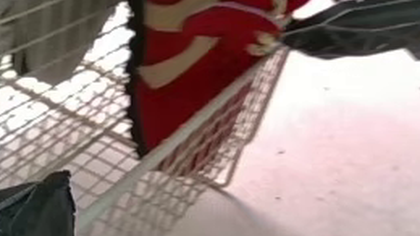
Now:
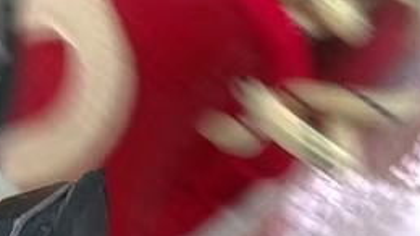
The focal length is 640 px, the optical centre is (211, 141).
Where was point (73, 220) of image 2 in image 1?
on the gripper
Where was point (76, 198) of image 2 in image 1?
on the gripper
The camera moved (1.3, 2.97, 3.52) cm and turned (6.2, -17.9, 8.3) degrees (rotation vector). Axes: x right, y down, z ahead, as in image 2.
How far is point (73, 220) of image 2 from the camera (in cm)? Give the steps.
In image 1: it moves with the camera, so can't triangulate
Estimated depth ≈ 7.9 cm
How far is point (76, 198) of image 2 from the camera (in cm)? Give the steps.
In image 1: it moves with the camera, so can't triangulate
Estimated depth ≈ 8.3 cm
